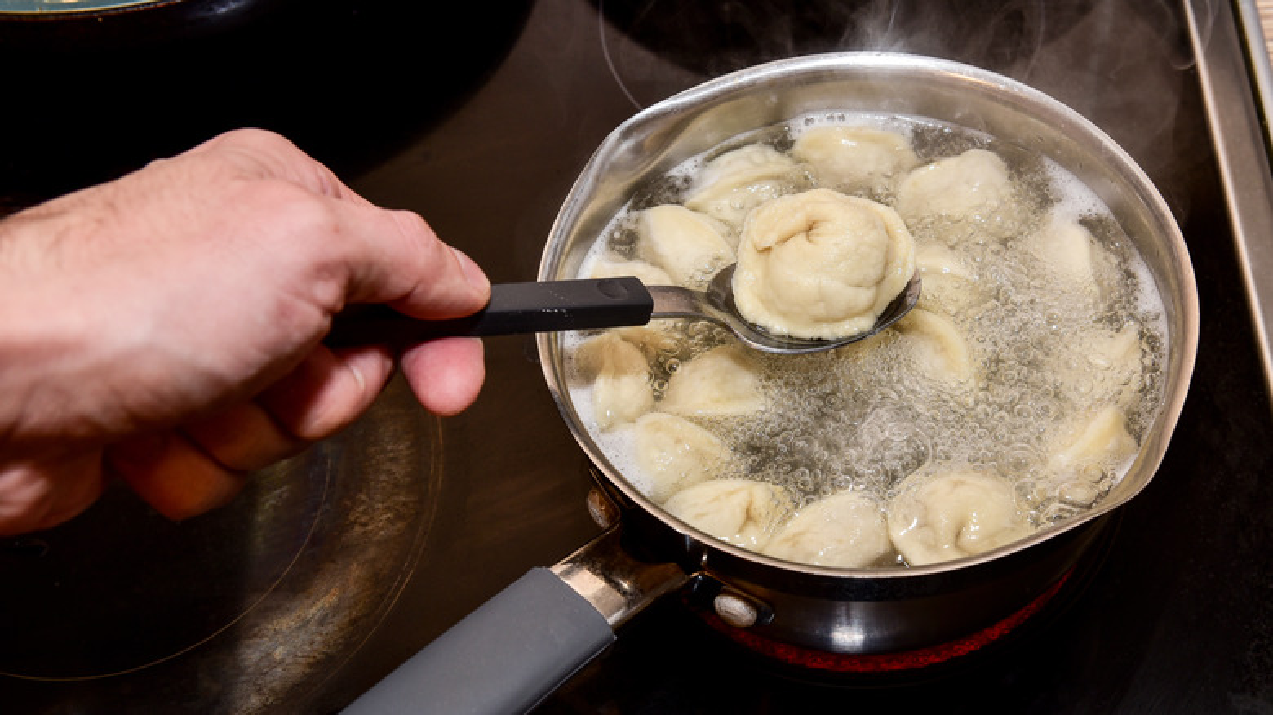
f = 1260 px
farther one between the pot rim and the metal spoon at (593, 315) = pot rim
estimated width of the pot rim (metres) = 0.17
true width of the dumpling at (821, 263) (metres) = 0.04
